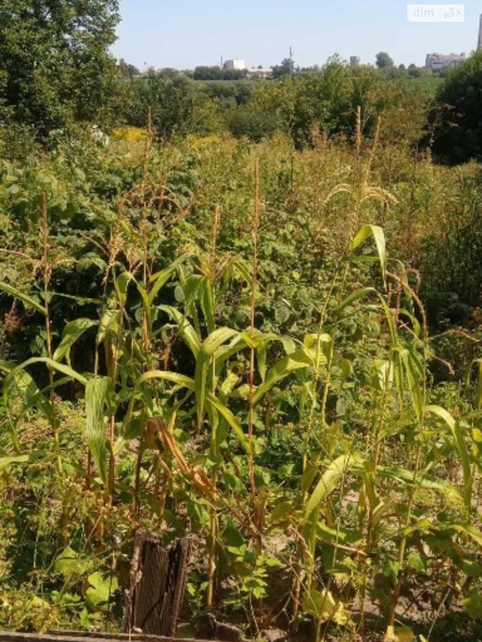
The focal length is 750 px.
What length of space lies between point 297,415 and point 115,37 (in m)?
29.6

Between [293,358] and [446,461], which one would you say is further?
[446,461]

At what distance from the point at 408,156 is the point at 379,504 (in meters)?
9.14

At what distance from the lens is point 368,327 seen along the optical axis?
14.6 ft

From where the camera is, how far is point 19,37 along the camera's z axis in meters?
25.4

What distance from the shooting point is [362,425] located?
3943 millimetres

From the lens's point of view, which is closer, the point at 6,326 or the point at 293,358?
the point at 293,358

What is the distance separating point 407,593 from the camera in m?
2.74

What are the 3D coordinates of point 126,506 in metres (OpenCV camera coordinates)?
(-0.41, 0.66, 2.67)

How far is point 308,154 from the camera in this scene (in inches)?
408

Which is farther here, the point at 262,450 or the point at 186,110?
the point at 186,110

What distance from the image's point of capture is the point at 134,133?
21047 mm

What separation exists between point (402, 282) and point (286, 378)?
6.38 ft

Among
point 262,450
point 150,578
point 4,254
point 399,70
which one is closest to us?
point 150,578

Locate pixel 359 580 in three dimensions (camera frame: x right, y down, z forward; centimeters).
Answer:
(37, 80, 233)

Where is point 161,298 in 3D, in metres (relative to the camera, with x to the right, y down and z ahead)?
(-0.49, -0.14, 4.62)

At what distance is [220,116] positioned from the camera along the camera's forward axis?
86.3 ft

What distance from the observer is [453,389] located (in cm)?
438

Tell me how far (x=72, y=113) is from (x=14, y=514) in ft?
86.3

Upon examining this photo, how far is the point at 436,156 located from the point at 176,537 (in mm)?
24671

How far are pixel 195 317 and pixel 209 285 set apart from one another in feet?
0.74

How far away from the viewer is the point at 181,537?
8.44 feet

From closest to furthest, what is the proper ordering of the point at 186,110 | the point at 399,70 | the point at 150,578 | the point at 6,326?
1. the point at 150,578
2. the point at 6,326
3. the point at 186,110
4. the point at 399,70
